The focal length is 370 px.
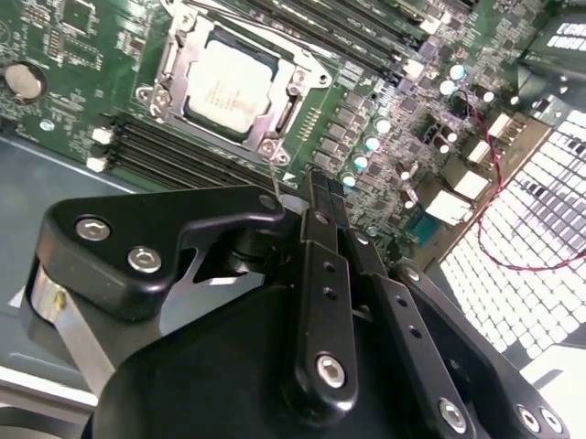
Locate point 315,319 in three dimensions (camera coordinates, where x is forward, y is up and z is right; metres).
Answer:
(0.072, -0.020, 0.005)

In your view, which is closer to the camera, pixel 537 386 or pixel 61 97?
pixel 537 386

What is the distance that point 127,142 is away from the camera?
0.233 meters

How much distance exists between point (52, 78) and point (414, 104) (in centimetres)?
21.9

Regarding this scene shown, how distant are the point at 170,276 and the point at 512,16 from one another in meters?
0.224

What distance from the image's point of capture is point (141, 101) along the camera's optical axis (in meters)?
0.221

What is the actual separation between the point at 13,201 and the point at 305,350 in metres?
0.283

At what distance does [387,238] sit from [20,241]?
29.5 centimetres

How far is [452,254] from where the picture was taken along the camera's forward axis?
0.225 m

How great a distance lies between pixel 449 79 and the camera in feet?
0.684

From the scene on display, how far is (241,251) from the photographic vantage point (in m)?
0.108

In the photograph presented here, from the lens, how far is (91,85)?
0.219 metres

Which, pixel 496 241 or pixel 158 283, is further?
pixel 496 241

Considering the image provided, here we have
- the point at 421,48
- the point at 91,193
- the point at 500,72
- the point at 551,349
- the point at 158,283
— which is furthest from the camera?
the point at 91,193

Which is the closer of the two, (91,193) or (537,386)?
(537,386)

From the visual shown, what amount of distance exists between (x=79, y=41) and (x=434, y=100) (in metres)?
0.211

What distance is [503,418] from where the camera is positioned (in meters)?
0.076

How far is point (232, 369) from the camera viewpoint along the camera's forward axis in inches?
2.47

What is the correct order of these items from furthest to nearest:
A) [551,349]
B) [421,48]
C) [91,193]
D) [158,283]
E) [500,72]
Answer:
[91,193]
[500,72]
[421,48]
[551,349]
[158,283]

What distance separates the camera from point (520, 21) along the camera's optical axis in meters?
0.195

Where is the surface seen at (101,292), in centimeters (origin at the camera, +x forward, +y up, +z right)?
(6.7, -1.4, -3.6)

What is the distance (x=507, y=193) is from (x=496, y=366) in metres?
0.143

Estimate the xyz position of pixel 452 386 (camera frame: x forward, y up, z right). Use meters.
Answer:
(0.072, -0.034, 0.032)
